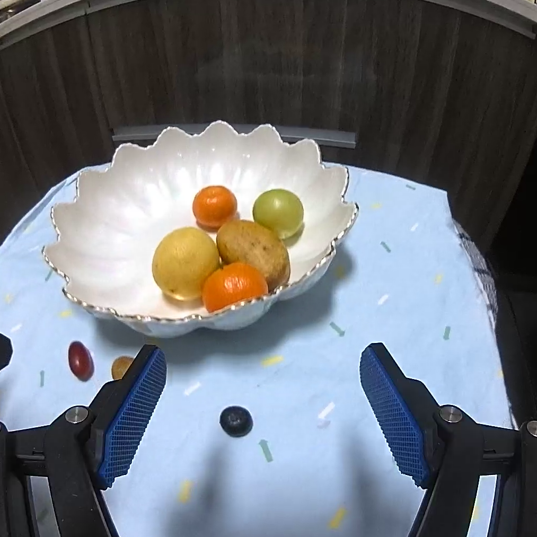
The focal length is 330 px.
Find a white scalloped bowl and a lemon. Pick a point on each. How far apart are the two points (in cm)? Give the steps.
White scalloped bowl: pixel (114, 224), depth ≈ 32.8 cm
Lemon: pixel (185, 257), depth ≈ 23.9 cm
Gap in the image plane ≈ 10.9 cm
Depth gap = 32.8 - 23.9 = 8.9 cm
Straight-line distance = √(gap in the image plane² + depth gap²) = √(10.9² + 8.9²) = 14.1 cm
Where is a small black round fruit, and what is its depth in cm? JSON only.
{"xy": [235, 418], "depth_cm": 19.6}
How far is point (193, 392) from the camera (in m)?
0.22
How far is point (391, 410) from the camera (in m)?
0.08
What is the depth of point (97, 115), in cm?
68.0
